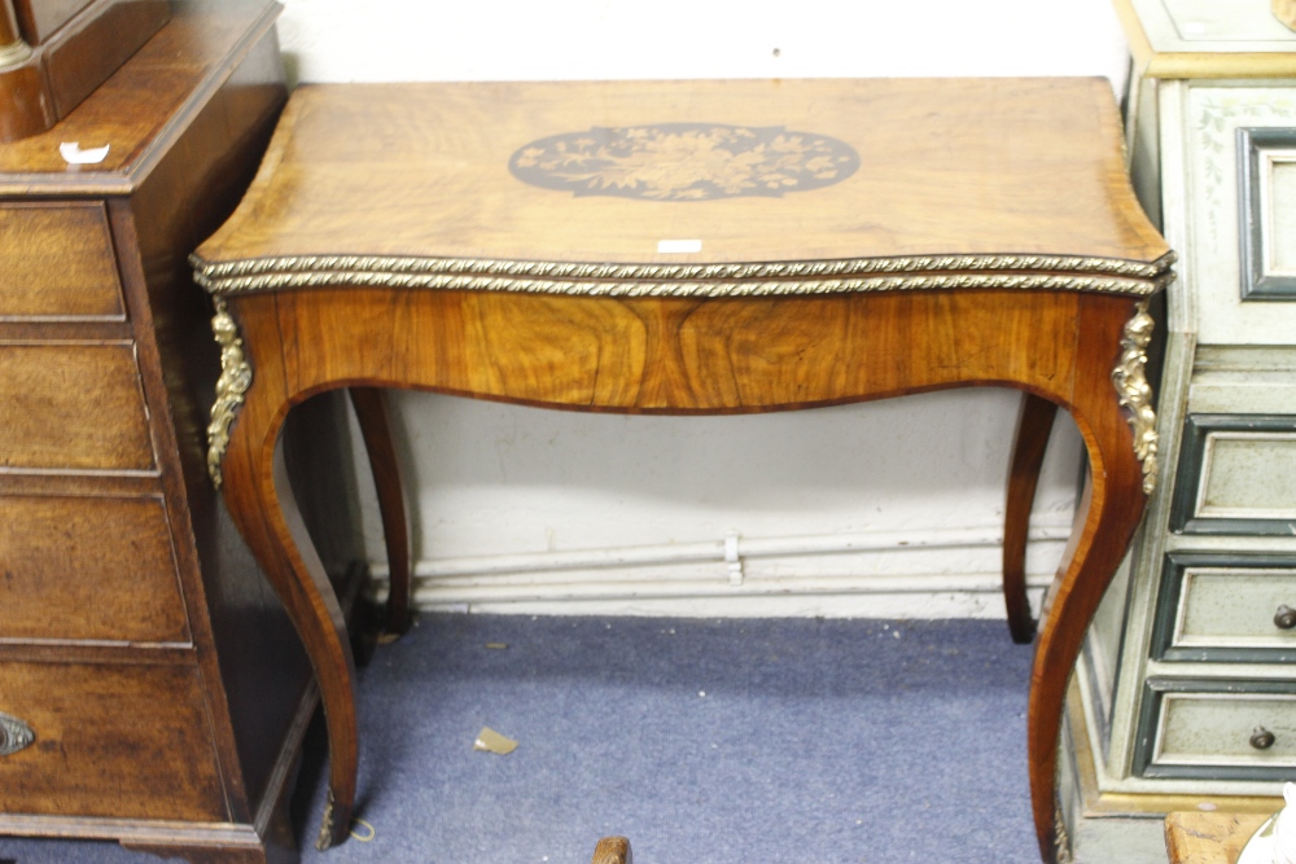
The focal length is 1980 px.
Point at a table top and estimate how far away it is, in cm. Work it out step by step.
Position in the image: (694, 180)
Opposite edges: (258, 180), (1121, 172)
Apparent span = sqrt((1121 - 258)^2 + (180 - 172)^2) = 863 px
Physical span: about 87.0 cm
Depth = focal length * physical span / apparent span = 1980 * 87.0 / 863 = 199.6 cm
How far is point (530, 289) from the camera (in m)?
1.836
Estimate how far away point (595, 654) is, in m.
2.604
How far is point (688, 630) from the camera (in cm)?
265.0
